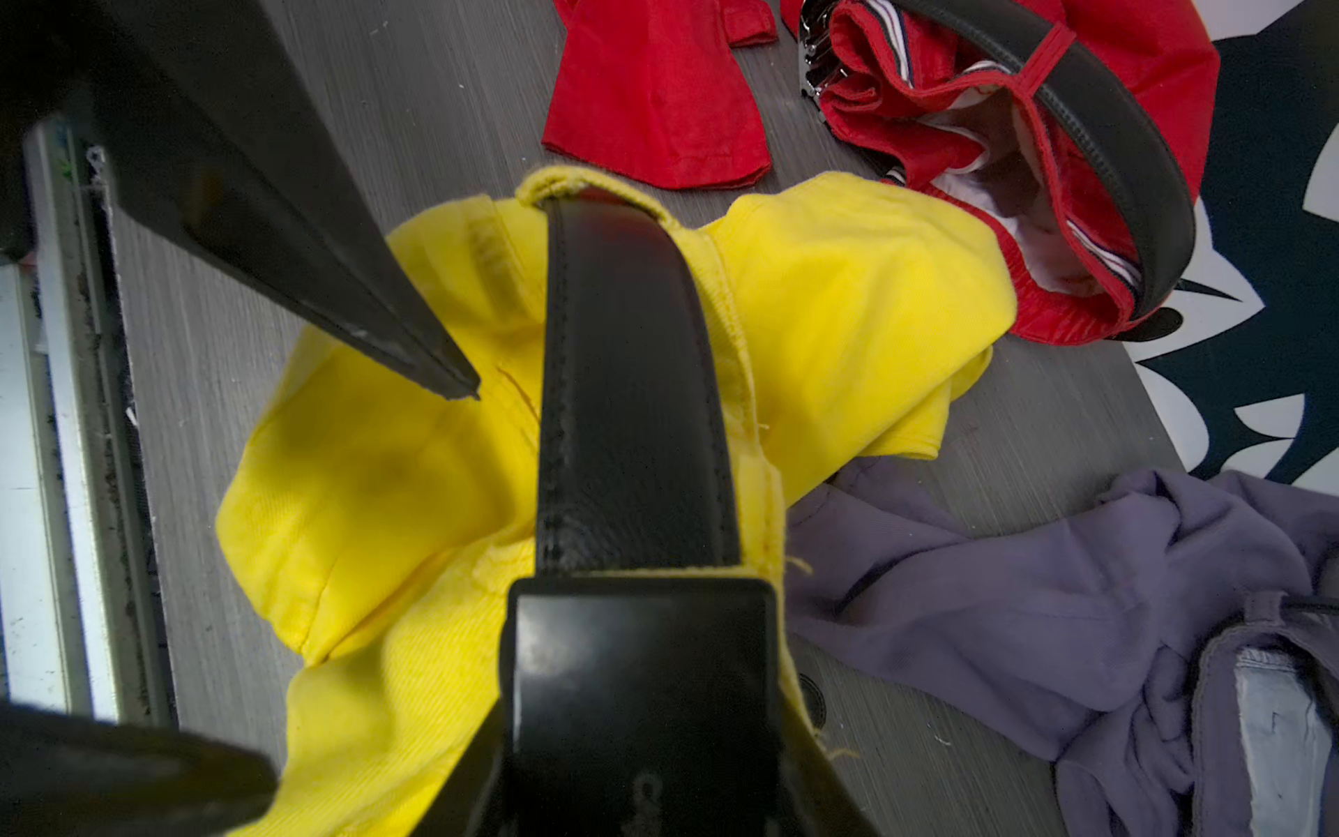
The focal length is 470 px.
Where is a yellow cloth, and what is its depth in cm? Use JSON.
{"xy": [853, 280], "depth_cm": 21.0}
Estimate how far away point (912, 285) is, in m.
0.214
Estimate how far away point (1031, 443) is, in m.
0.361
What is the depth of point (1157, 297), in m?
0.274
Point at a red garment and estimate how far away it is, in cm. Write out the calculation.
Position in the image: (653, 111)
Edge pixels: (553, 94), (751, 94)
Apparent size = 751 − 553 = 198 px
Actual size ≈ 14.7 cm
Distance = focal length × actual size / apparent size = 470 × 14.7 / 198 = 34.9 cm
